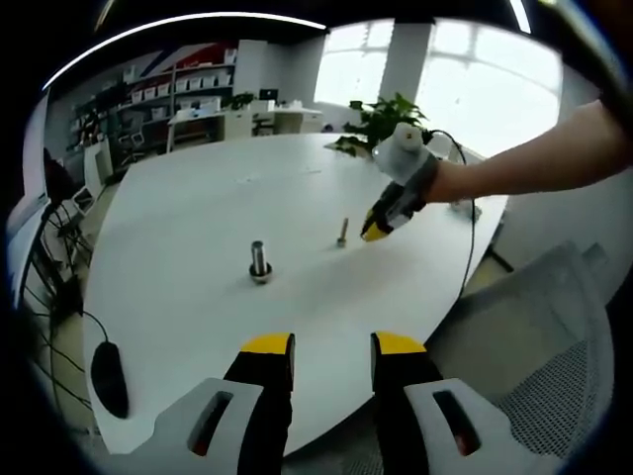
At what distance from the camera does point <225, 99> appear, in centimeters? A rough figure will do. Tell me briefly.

The z-distance from the camera to point <225, 99> is 250 centimetres.

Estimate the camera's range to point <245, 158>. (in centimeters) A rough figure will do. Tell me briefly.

The distance between the lens and point <245, 158> is 72 centimetres.

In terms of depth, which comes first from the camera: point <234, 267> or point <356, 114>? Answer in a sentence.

When point <234, 267> and point <356, 114> are compared by distance to the camera, the closer is point <234, 267>.

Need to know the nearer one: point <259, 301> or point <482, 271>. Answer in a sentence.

In the depth comparison of point <259, 301> and point <482, 271>, the closer one is point <259, 301>.

